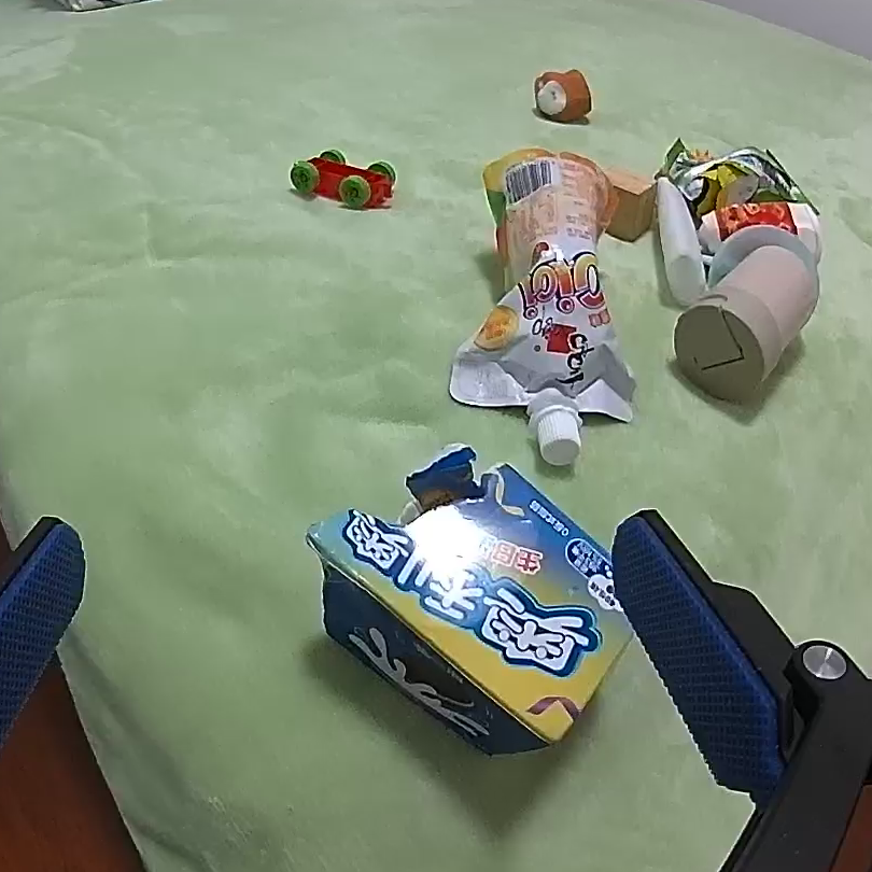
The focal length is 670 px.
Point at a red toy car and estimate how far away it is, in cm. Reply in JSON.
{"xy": [345, 179], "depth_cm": 40.7}
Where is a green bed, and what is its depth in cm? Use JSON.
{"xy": [186, 247], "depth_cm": 37.1}
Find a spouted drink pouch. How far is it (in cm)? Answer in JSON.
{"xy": [547, 290], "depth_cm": 26.3}
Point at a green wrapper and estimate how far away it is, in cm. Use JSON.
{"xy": [725, 177], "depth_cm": 36.8}
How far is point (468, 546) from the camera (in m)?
0.17
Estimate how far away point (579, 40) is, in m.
0.84
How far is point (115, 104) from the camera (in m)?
0.60
